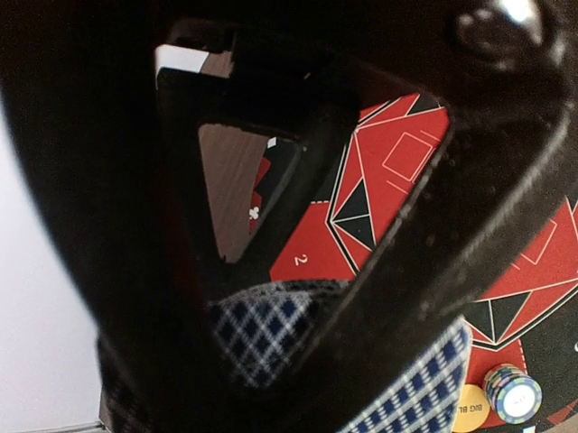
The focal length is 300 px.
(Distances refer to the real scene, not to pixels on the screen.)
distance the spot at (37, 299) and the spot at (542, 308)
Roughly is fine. Approximately 64 cm.
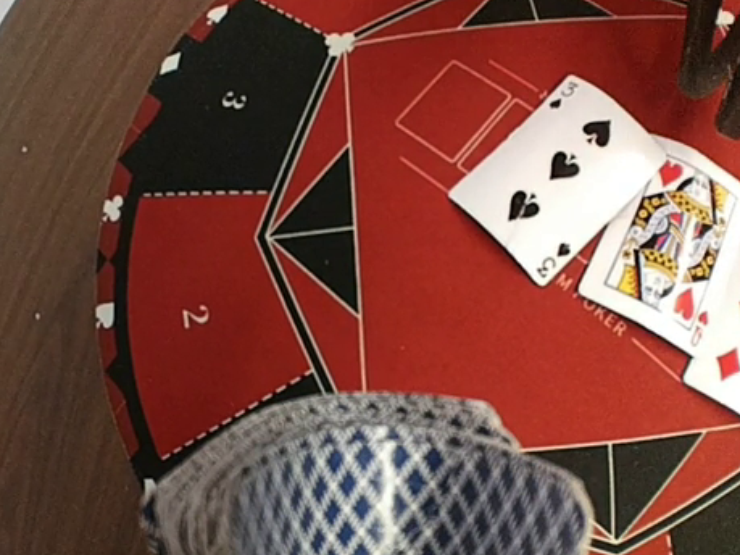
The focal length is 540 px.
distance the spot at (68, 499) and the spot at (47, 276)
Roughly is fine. Approximately 13 cm.
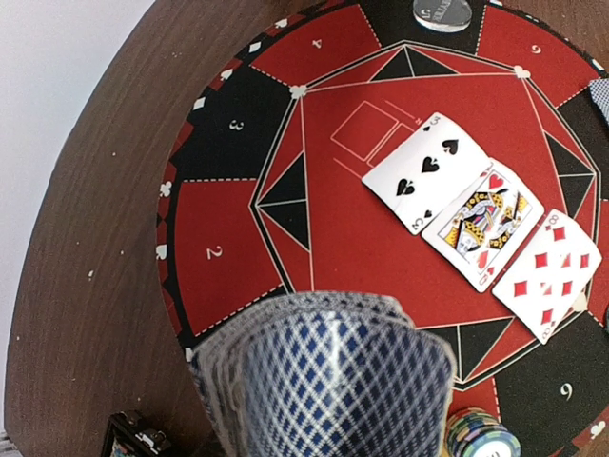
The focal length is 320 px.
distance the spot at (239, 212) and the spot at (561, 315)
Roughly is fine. Approximately 26 cm.
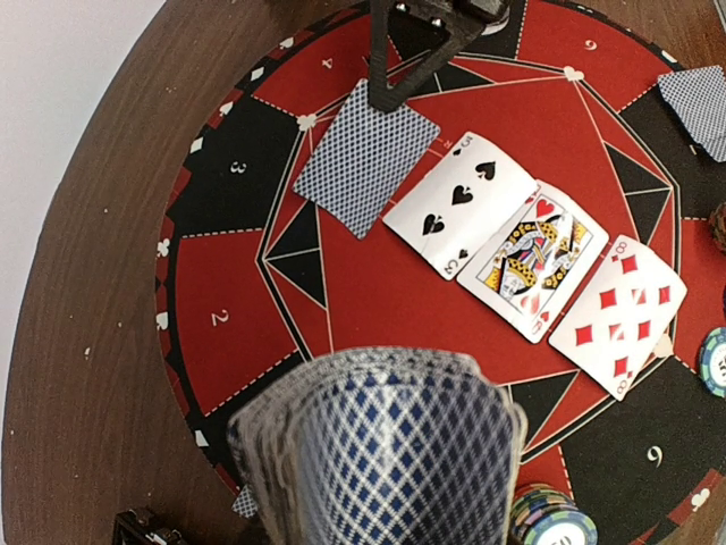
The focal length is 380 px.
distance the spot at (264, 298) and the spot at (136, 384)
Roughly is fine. Approximately 14 cm.
